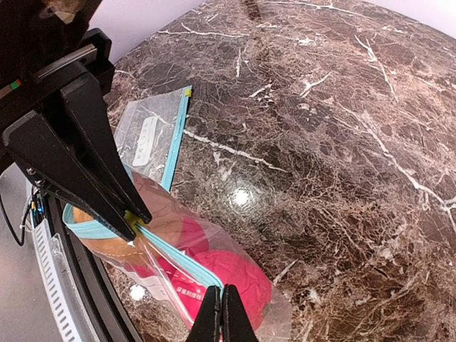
To line the gripper up with the teal strip seen at (168, 174), it needs to move 6.9 centimetres to the left.
The axial distance from the jaws to the teal strip seen at (168, 174) is 21.4 centimetres.
